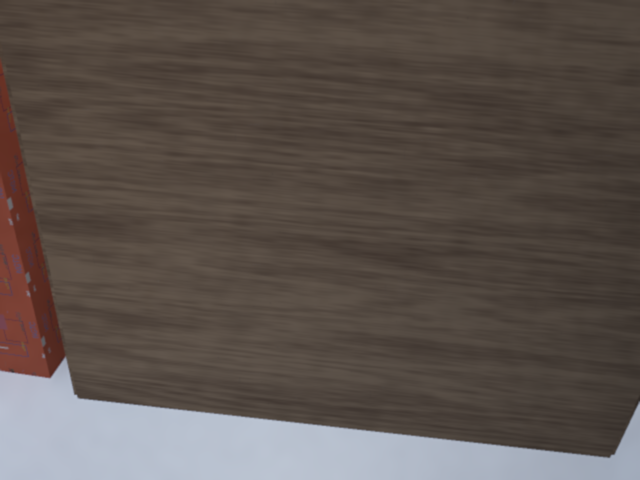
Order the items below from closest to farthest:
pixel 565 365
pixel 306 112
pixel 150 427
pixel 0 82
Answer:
pixel 306 112
pixel 0 82
pixel 565 365
pixel 150 427

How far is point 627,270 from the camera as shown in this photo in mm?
409

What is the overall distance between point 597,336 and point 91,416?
39.5cm

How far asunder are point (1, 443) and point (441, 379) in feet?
1.122

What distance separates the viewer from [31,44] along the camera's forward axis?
14.35 inches

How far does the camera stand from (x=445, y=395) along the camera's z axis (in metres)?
0.484

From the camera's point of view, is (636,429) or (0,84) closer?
(0,84)

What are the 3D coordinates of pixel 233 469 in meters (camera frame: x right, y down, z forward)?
(-0.066, 0.174, 0.475)

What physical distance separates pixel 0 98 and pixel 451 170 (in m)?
0.304

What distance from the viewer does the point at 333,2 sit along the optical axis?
13.25 inches

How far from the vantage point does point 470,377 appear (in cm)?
47.2

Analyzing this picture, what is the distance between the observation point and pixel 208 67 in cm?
36.2

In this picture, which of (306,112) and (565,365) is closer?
(306,112)

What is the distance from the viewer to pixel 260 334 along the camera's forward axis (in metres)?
0.468

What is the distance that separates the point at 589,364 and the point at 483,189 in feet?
0.551

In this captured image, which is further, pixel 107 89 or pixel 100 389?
pixel 100 389

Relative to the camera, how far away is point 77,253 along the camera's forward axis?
44.3cm

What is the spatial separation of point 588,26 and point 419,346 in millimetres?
241

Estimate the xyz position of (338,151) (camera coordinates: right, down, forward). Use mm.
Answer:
(11, -54, 383)

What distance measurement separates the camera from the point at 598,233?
1.301 feet

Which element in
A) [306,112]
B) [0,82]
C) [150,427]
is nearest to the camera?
[306,112]

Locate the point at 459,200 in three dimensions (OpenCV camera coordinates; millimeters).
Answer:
(88, -25, 393)

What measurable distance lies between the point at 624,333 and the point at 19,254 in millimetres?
443
